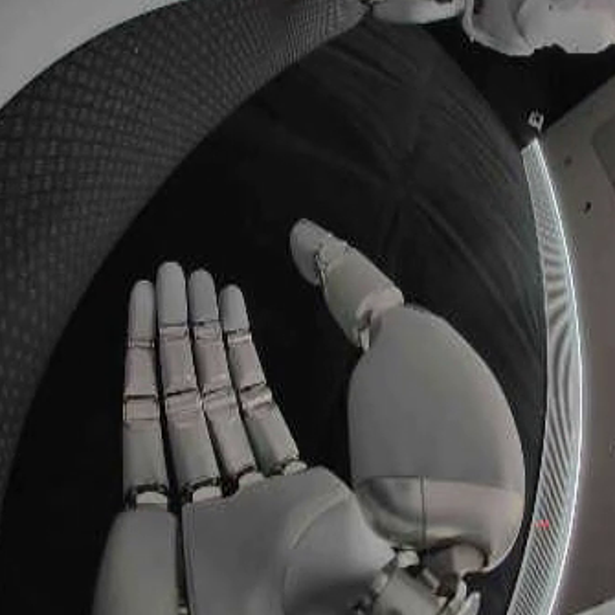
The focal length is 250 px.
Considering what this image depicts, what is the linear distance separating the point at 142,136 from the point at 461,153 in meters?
1.446

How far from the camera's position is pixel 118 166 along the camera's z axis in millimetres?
143

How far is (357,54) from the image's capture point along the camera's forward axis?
3.144 feet

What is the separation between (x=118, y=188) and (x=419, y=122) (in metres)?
1.255

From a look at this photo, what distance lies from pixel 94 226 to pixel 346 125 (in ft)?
2.853

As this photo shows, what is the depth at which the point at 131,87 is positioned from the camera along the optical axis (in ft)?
0.381

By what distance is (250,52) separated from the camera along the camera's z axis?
0.709 feet

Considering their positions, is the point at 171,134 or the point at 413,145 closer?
the point at 171,134

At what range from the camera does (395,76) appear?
102.8 centimetres

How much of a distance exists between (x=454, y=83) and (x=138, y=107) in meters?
2.022

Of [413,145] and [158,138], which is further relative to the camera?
[413,145]

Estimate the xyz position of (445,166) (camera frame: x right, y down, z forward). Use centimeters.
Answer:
(63.8, -53.7, 99.3)

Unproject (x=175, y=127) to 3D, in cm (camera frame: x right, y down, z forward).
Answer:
(-11.7, -13.1, 18.4)

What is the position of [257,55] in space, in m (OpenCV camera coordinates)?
(-0.057, -0.236, 0.233)

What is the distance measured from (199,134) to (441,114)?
1413 millimetres

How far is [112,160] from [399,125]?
3.613 feet

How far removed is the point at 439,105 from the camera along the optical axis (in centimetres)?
112.7

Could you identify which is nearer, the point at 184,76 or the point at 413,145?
the point at 184,76

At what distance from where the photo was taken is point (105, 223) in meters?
0.155

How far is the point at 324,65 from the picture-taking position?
33.45 inches

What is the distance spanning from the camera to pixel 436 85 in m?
1.185
